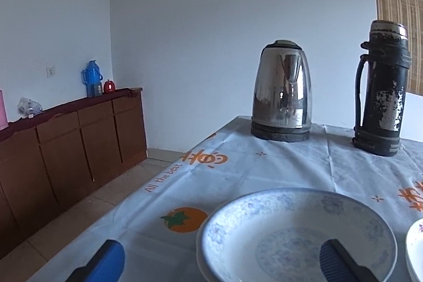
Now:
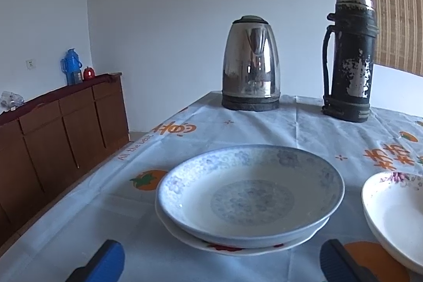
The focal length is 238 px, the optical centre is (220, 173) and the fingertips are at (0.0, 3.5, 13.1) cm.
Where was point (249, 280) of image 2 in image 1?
out of view
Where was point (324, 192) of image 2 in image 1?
[373, 245]
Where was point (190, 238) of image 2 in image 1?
out of view
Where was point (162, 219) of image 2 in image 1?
[206, 275]
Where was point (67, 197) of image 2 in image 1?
[88, 231]
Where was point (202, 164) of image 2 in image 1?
[244, 208]
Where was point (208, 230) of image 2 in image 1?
out of view
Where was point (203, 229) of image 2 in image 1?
out of view
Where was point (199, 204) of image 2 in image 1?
[242, 257]
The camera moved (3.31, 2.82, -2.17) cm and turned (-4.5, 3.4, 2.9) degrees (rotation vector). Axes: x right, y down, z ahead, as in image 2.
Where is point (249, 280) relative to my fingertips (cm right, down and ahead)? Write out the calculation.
Same point in image 1: out of view, so can't triangulate
Depth by eye ≈ 17.8 cm
Right of the camera ≈ 2.4 cm
Down from the camera ≈ 8.6 cm
From the fingertips = (right, down, depth) − fingertips = (2.4, 8.6, 17.8) − (0.0, 3.5, 13.1) = (2.4, 5.1, 4.7) cm
Between the fingers? no
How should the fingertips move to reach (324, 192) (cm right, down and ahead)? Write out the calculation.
Same point in image 1: (373, 245)
Lens distortion: too large to triangulate
Depth by eye ≈ 21.9 cm
Right of the camera ≈ 10.3 cm
Down from the camera ≈ 1.8 cm
From the fingertips = (right, down, depth) − fingertips = (10.3, 1.8, 21.9) − (0.0, 3.5, 13.1) = (10.3, -1.7, 8.8) cm
Between the fingers? no
